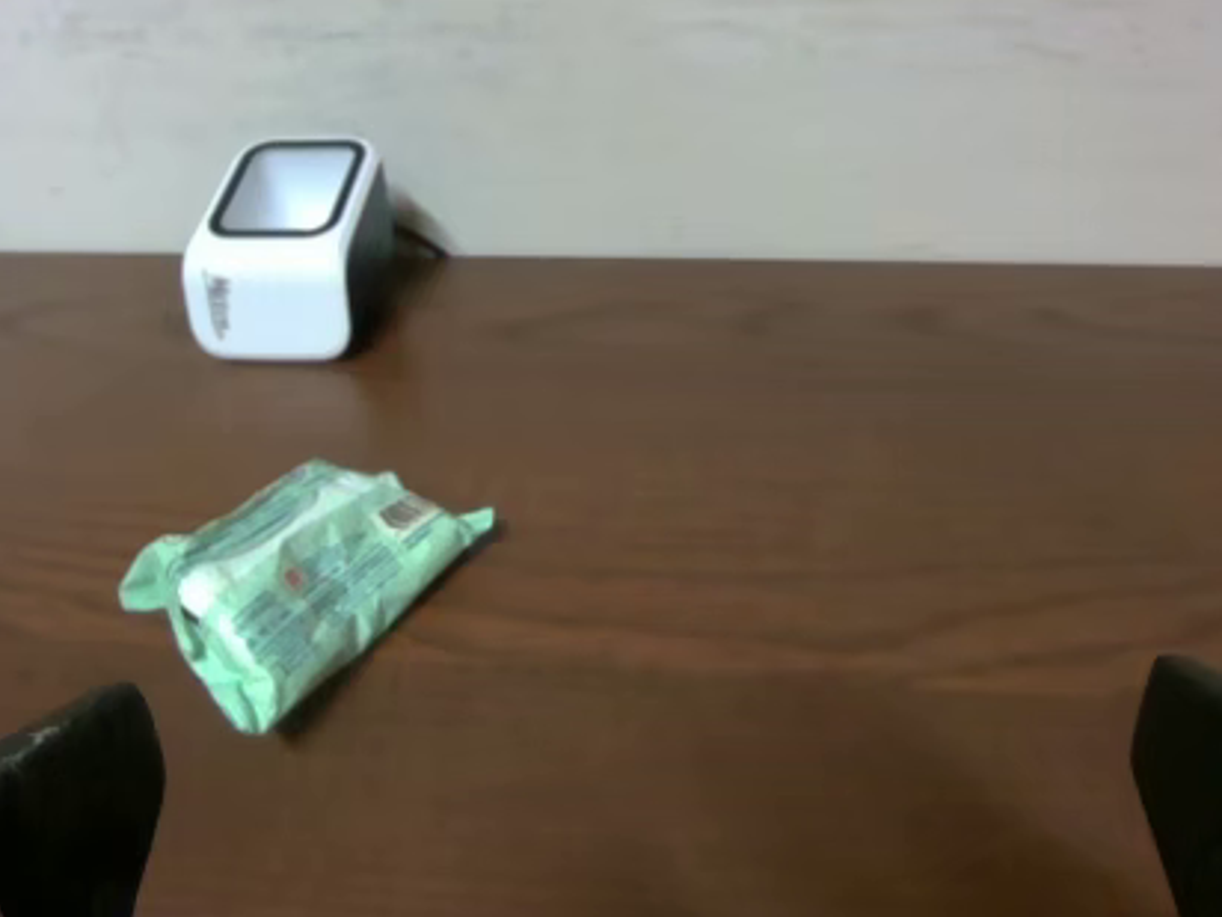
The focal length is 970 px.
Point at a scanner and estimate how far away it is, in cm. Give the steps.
Position in the image: (289, 253)
Edge pixels: (188, 249), (392, 249)
Size in the image = 392 - 188 = 204 px
Actual size ~ 11.0 cm
Distance from the camera = focal length * actual size / size in the image = 970 * 11.0 / 204 = 52.3 cm
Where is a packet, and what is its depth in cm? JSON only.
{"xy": [304, 586], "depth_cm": 31.1}
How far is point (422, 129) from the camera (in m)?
0.587
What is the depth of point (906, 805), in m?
0.271
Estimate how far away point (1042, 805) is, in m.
0.269
